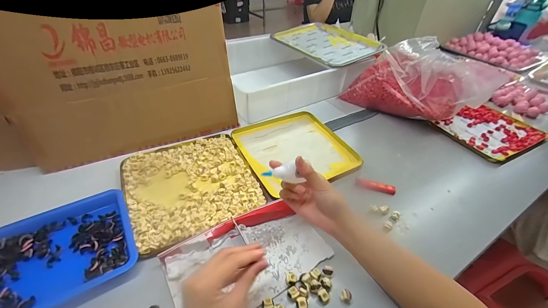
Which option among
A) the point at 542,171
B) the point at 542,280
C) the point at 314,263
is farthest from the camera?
the point at 542,280

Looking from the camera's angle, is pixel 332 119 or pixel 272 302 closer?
pixel 272 302

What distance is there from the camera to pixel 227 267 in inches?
10.56

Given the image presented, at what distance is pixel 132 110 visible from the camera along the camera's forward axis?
0.54 meters

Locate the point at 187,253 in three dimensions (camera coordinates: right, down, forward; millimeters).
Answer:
(-135, 154, 390)

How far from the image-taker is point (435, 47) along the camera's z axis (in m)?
0.62

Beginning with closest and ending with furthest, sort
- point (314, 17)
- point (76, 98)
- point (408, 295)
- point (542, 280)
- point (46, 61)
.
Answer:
1. point (408, 295)
2. point (46, 61)
3. point (76, 98)
4. point (542, 280)
5. point (314, 17)

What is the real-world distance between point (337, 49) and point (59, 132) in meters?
0.77

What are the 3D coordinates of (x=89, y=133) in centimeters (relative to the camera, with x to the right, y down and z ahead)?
(-38.1, -4.1, 51.7)

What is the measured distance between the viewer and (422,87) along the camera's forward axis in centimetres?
58.6

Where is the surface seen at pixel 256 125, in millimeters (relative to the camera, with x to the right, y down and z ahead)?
(-47, -77, 672)

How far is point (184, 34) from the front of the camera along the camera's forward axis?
0.52m

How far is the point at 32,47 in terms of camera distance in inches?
16.48

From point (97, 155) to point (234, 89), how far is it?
34.0 cm

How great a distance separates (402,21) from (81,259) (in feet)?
4.10

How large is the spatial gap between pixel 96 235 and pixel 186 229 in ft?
0.46

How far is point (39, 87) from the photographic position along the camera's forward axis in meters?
0.44

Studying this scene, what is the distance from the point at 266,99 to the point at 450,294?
513 mm

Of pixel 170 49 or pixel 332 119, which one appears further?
pixel 332 119

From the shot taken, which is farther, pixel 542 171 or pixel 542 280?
pixel 542 280

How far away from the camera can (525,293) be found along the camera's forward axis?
106.0cm

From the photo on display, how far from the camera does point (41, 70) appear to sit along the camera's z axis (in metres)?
0.44

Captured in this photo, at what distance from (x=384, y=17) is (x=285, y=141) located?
0.84 m
